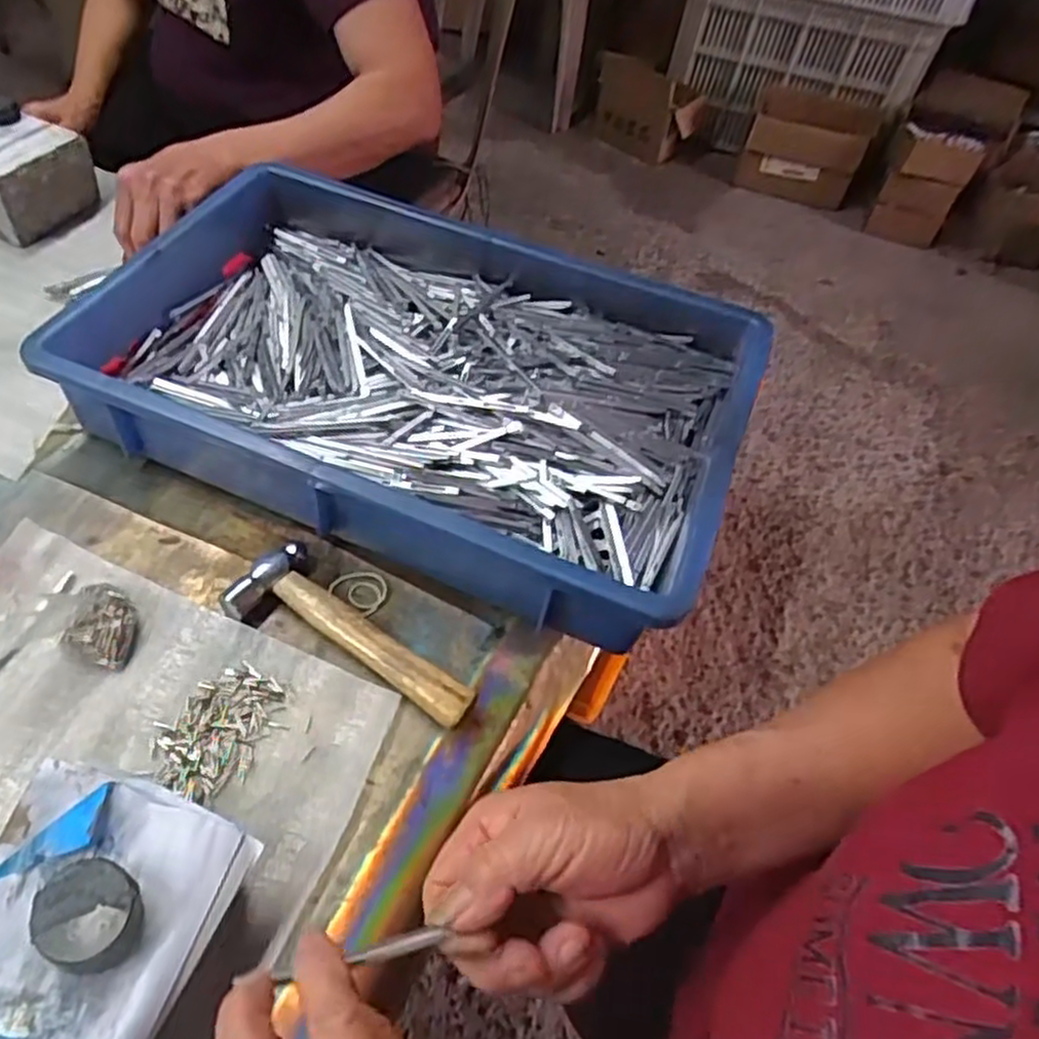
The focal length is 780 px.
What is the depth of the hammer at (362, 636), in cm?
46.1
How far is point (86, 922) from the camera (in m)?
0.30
